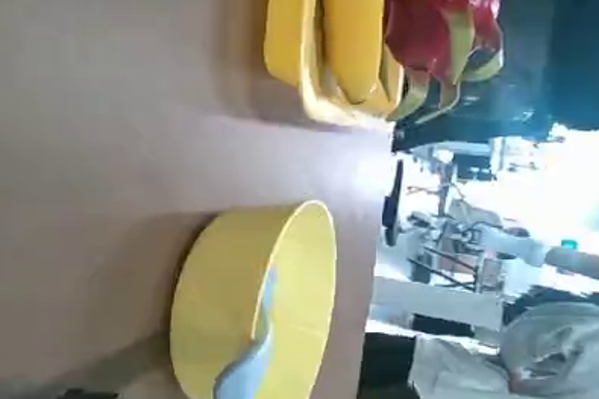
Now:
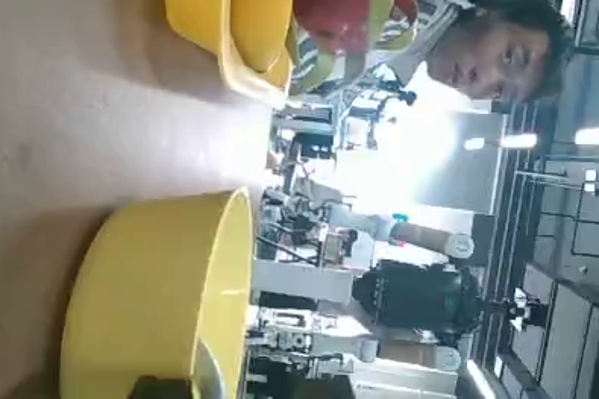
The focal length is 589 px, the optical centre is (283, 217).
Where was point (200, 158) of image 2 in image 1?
[305, 178]
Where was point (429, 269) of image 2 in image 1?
[589, 298]
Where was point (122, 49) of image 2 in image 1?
[222, 95]
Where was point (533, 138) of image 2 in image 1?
out of view
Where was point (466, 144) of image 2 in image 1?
out of view
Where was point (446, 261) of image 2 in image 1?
out of view
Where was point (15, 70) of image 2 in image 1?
[137, 118]
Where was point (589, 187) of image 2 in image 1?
out of view
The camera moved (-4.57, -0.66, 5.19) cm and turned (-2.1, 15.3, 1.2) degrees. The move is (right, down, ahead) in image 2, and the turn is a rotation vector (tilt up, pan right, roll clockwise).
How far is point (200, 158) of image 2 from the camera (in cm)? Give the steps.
In image 1: (305, 178)
Lens distortion: small
With the camera's turn undone = (305, 178) rotated by (2.1, -15.3, -1.2) degrees = (144, 156)
Parallax in x = 144 - 200 = -56 px
Pixels from centre = 144 - 283 = -139 px
Depth = (focal length × move right - pixels from centre × move ahead) / parallax = (589 × (-4.57) - (-139) × 5.19) / (-56) = (-2691.73 - (-721.41)) / (-56) = -1970.32 / (-56) = 35.2 cm
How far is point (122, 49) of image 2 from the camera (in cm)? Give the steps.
In image 1: (222, 95)
Lens distortion: small
With the camera's turn undone = (222, 95) rotated by (2.1, -15.3, -1.2) degrees = (50, 66)
Parallax in x = 50 - 122 = -72 px
Pixels from centre = 50 - 283 = -233 px
Depth = (focal length × move right - pixels from centre × move ahead) / parallax = (589 × (-4.57) - (-233) × 5.19) / (-72) = (-2691.73 - (-1209.27)) / (-72) = -1482.46 / (-72) = 20.6 cm
